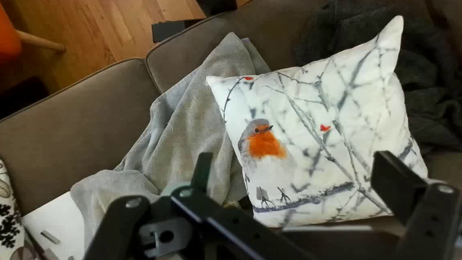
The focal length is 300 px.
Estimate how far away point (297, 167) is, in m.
0.65
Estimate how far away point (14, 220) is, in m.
0.88
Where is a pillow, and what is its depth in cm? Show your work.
Position in the image: (313, 115)
Edges: (240, 163), (405, 111)
Span in the image = sqrt((405 - 240)**2 + (163 - 111)**2) = 173 px
Real span ~ 37.3 cm
Depth = focal length * real span / span in the image = 300 * 37.3 / 173 = 64.7 cm
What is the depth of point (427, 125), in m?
0.71
